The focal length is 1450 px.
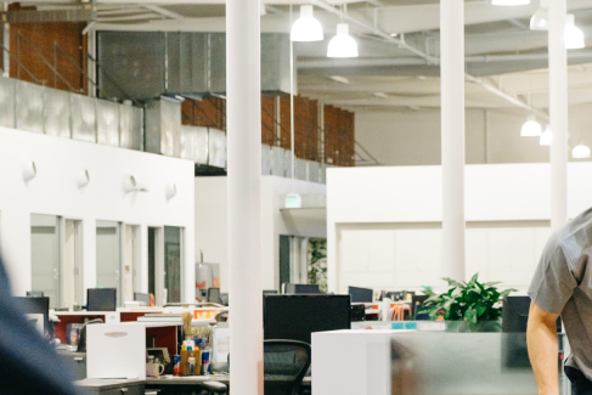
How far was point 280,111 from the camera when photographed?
30452 mm

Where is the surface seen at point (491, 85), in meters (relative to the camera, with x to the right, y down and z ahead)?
(3.79, -2.17, 28.75)

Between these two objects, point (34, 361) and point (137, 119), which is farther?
point (137, 119)

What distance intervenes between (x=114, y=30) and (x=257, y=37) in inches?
602

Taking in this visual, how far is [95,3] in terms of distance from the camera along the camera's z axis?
20515mm

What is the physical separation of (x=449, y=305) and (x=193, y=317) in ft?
14.5

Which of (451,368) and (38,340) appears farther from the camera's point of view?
(451,368)

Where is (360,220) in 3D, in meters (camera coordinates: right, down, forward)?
(0.97, 0.35, 22.12)

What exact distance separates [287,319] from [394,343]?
4.89ft

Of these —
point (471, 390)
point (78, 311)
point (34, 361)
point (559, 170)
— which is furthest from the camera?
point (78, 311)

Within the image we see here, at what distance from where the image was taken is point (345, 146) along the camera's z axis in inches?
1341

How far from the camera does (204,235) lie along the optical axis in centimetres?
2452

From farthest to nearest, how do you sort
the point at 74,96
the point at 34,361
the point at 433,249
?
the point at 433,249 → the point at 74,96 → the point at 34,361

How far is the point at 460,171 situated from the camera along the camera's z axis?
9.90 meters

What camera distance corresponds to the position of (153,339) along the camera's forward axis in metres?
10.2

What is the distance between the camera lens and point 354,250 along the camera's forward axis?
74.6 ft

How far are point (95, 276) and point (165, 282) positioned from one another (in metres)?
2.60

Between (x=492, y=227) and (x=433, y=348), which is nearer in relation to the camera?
(x=433, y=348)

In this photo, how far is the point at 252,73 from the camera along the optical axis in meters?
7.52

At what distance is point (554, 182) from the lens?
11225 millimetres

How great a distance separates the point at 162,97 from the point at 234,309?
1493 centimetres

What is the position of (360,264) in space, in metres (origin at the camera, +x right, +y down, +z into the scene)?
(1.00, 1.05, 22.74)

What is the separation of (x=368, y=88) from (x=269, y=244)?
6578mm
